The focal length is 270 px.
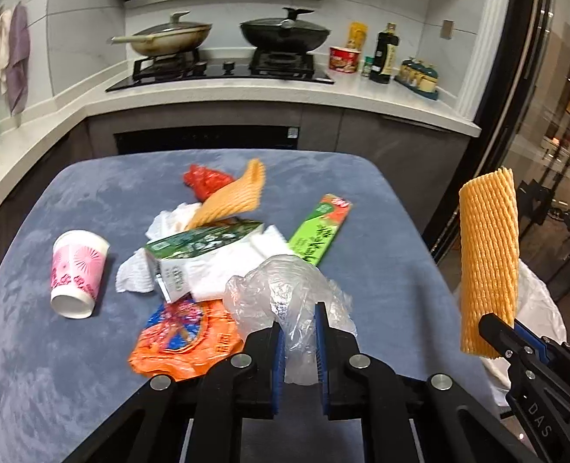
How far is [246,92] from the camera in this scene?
0.634 meters

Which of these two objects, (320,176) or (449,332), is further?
(320,176)

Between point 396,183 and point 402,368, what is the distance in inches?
31.23

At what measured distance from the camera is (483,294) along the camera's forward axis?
0.146 meters

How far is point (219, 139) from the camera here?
2.426ft

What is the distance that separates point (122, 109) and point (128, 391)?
2.462 feet

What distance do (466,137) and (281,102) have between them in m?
0.665

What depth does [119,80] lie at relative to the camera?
2.467 feet

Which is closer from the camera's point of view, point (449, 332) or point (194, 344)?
point (194, 344)

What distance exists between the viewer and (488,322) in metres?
0.133

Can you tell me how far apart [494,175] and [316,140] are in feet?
2.193

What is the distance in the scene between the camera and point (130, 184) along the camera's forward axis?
1.277 ft

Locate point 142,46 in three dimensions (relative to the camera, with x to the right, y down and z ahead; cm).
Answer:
(-48.4, -61.7, 63.0)

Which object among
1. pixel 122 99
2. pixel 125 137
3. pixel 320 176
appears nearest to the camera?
pixel 320 176

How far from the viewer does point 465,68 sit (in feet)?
2.262

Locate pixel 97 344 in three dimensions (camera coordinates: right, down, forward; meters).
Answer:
(-0.194, 0.112, 0.204)

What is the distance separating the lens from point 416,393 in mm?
60

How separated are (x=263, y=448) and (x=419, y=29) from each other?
5.081 ft

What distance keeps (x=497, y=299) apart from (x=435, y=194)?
3.102 feet

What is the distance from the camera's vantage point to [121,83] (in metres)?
0.687

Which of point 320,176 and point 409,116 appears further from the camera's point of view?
point 409,116

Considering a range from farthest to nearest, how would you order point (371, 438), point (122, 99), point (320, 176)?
point (122, 99)
point (320, 176)
point (371, 438)

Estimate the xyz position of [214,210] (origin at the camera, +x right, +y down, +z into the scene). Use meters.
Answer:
(-0.067, -0.020, 0.245)
